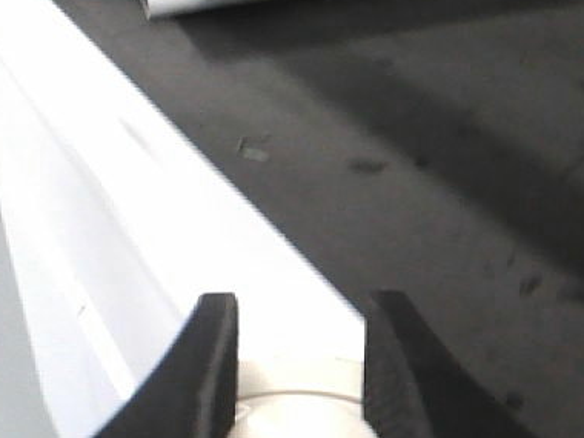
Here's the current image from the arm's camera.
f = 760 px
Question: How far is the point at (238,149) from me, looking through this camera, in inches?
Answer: The depth is 19.5 inches.

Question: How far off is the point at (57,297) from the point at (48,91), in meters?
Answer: Somewhere around 0.275 meters.

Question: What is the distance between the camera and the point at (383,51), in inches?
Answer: The camera is 25.3 inches from the point at (383,51).

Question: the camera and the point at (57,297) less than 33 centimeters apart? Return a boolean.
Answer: False

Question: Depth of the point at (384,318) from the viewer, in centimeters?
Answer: About 10.0 centimeters from the camera.

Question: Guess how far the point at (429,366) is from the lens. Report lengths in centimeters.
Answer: Roughly 8.8 centimeters.

